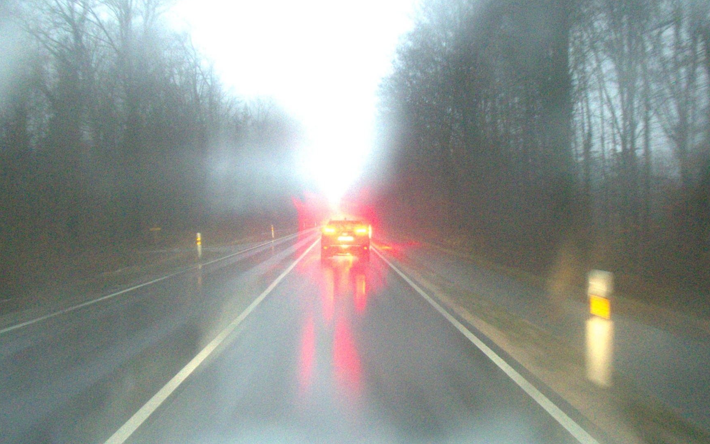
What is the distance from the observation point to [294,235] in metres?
22.4

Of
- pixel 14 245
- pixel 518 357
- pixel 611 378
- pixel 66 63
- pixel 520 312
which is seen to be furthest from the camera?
pixel 66 63

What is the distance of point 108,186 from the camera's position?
35.6 meters

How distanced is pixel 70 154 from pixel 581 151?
879 inches

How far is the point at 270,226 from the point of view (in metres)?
56.1

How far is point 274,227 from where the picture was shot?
184ft

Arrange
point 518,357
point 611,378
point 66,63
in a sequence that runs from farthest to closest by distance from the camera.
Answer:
point 66,63 > point 518,357 > point 611,378

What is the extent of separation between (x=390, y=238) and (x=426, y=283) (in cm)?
617

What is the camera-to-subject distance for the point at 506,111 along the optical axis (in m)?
30.3

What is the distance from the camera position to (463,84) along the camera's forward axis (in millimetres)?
22403

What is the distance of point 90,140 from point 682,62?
24.4 meters

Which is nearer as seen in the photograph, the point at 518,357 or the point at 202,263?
the point at 518,357

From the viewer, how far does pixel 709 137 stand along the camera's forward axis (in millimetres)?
15749

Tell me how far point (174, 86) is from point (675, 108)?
2575 cm

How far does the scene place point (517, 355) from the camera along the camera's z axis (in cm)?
781

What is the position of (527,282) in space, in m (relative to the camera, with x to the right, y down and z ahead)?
(4.89, 1.63, 18.64)

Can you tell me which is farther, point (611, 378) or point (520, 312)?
point (520, 312)

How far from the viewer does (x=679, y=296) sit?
18157mm

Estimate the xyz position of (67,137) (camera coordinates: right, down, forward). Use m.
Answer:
(-13.94, -3.92, 32.02)

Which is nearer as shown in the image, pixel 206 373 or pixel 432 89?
pixel 206 373

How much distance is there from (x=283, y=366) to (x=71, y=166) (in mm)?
26841

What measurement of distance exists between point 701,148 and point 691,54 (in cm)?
256

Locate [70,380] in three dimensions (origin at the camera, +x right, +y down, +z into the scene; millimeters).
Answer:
(-2701, 1427, 6273)
